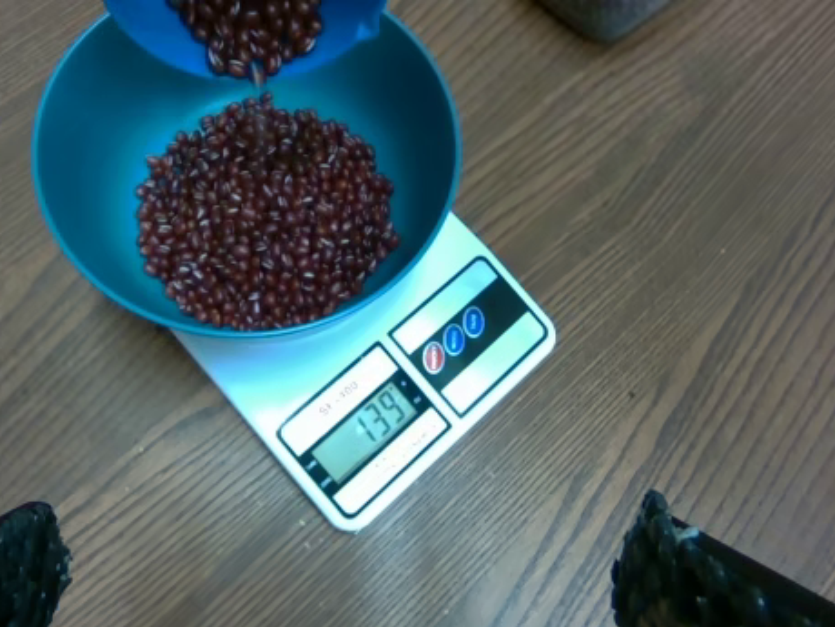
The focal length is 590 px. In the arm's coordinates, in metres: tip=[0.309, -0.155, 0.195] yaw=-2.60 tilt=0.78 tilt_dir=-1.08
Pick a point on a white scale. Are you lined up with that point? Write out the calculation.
White scale: pixel (360, 393)
Going straight down, the gripper lands at: (329, 528)
Gap right in the image ≈ 0.014 m
Gap up in the image ≈ 0.063 m
Image right, in the arm's axes = (cos(yaw), sin(yaw)) = (cos(-2.60), sin(-2.60)) = (-0.857, -0.516)
Image up, in the arm's axes = (-sin(yaw), cos(yaw)) = (0.516, -0.857)
Move = gap right · image right + gap up · image up = 0.014 · (-0.857, -0.516) + 0.063 · (0.516, -0.857) = (0.021, -0.061) m
Target = tip + move = (0.309, -0.155) + (0.021, -0.061) = (0.330, -0.216) m
Length of the move = √(0.021² + (-0.061)²) = 0.065 m
Lined up (within 0.02 m)? 0.065 ≥ 0.02, so no
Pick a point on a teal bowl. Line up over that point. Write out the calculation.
Teal bowl: pixel (122, 100)
Going straight down, the gripper lands at: (329, 528)
Gap right in the image ≈ -0.100 m
Gap up in the image ≈ 0.185 m
Image right, in the arm's axes = (cos(yaw), sin(yaw)) = (cos(-2.60), sin(-2.60)) = (-0.857, -0.516)
Image up, in the arm's axes = (-sin(yaw), cos(yaw)) = (0.516, -0.857)
Move = gap right · image right + gap up · image up = -0.100 · (-0.857, -0.516) + 0.185 · (0.516, -0.857) = (0.181, -0.107) m
Target = tip + move = (0.309, -0.155) + (0.181, -0.107) = (0.490, -0.262) m
Length of the move = √(0.181² + (-0.107)²) = 0.210 m
Lined up already (within 0.02 m)? 0.210 ≥ 0.02, so no
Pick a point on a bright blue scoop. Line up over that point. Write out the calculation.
Bright blue scoop: pixel (166, 37)
Going straight down, the gripper lands at: (329, 528)
Gap right in the image ≈ -0.058 m
Gap up in the image ≈ 0.152 m
Image right, in the arm's axes = (cos(yaw), sin(yaw)) = (cos(-2.60), sin(-2.60)) = (-0.857, -0.516)
Image up, in the arm's axes = (-sin(yaw), cos(yaw)) = (0.516, -0.857)
Move = gap right · image right + gap up · image up = -0.058 · (-0.857, -0.516) + 0.152 · (0.516, -0.857) = (0.128, -0.100) m
Target = tip + move = (0.309, -0.155) + (0.128, -0.100) = (0.437, -0.255) m
Length of the move = √(0.128² + (-0.100)²) = 0.162 m
Lined up already (within 0.02 m)? 0.162 ≥ 0.02, so no
